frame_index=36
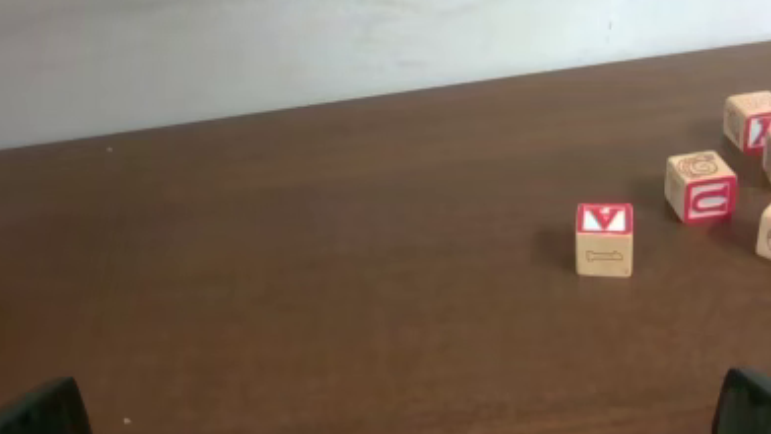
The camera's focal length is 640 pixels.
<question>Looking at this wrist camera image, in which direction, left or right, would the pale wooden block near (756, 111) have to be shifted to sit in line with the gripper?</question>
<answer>Left</answer>
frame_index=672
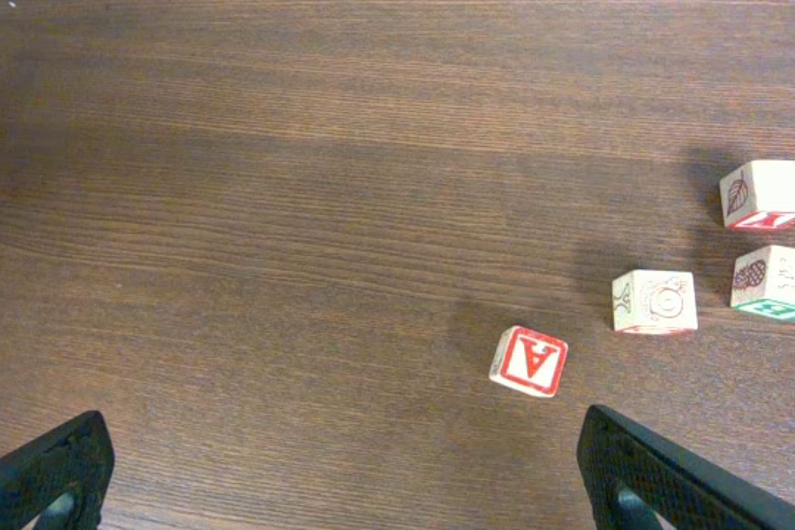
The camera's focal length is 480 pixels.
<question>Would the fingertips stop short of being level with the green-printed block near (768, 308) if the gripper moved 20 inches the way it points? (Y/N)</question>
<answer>N</answer>
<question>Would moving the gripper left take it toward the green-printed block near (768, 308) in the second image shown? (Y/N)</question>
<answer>N</answer>
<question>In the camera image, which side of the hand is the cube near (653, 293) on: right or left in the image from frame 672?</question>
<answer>Right</answer>
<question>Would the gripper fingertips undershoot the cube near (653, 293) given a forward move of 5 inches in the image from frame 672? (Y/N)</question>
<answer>Y</answer>
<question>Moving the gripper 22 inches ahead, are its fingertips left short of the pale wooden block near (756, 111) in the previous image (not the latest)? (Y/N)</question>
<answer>N</answer>
